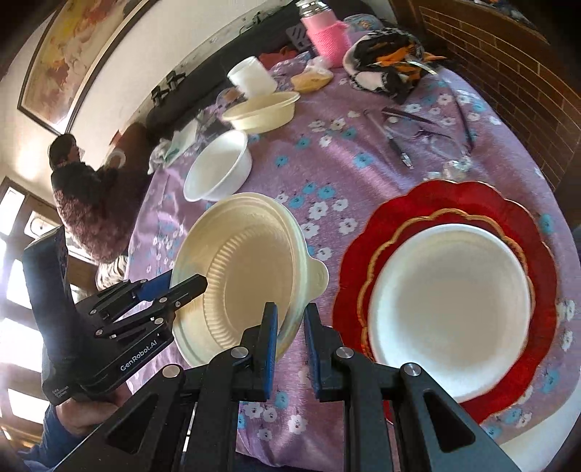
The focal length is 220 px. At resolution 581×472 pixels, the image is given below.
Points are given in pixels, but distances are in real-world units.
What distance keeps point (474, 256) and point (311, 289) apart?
14.2 centimetres

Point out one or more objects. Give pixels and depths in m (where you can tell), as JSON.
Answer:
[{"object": "red scalloped plate", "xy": [508, 218]}, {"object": "white plate", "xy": [450, 309], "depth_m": 0.155}, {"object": "person", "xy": [91, 196]}]

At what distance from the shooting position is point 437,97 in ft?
0.72

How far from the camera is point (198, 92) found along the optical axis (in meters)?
1.22

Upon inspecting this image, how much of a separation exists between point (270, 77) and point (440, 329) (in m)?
0.60

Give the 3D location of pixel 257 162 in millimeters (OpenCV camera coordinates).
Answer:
(-52, -155, 371)

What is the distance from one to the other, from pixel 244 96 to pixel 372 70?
0.973ft

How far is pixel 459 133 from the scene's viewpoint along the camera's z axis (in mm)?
196

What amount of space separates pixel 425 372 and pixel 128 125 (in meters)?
2.42

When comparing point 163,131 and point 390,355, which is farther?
point 163,131

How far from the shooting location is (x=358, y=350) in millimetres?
161

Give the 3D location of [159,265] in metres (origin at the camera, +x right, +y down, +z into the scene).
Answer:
(-0.287, 0.034, 0.442)

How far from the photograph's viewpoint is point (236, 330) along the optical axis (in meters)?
0.17

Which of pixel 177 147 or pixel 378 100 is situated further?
pixel 177 147

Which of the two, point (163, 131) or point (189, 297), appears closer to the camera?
point (189, 297)

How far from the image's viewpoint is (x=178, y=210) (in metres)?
0.44

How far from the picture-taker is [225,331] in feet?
0.59

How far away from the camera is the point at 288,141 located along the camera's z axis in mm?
349
